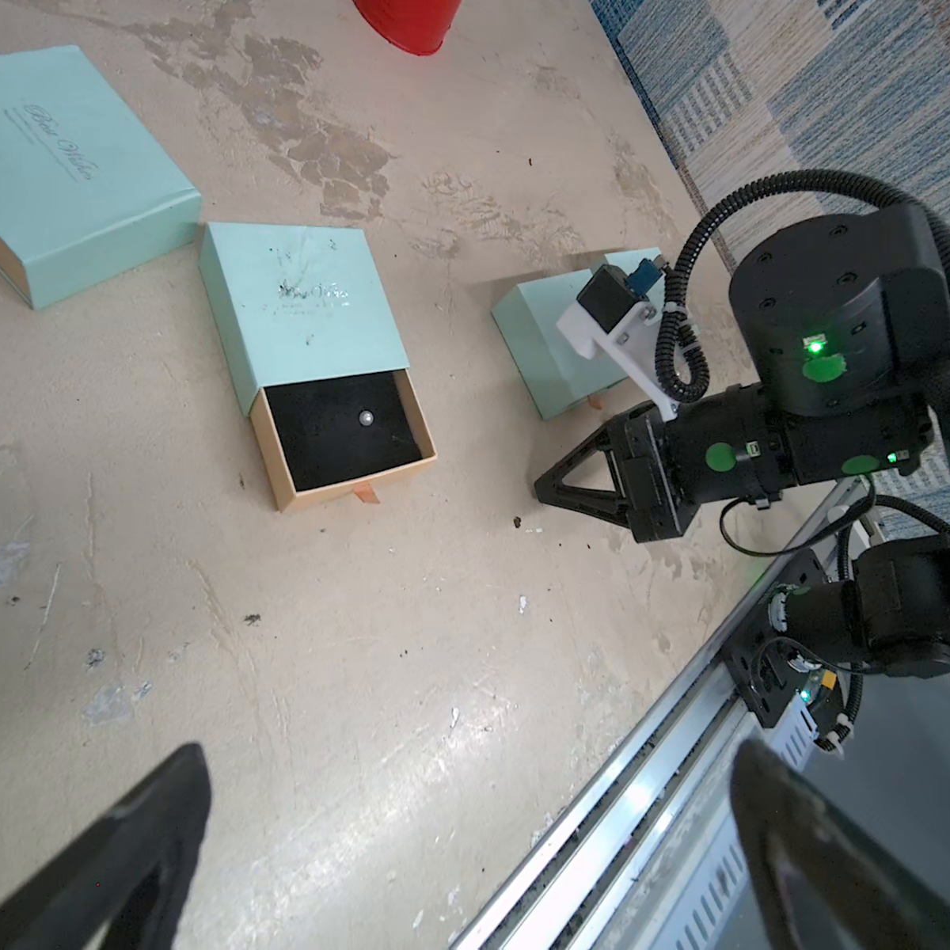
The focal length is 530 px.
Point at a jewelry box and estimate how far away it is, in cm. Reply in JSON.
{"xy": [308, 304], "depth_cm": 27.9}
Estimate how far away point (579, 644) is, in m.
0.356
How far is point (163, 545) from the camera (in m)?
0.242
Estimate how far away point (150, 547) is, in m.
0.239
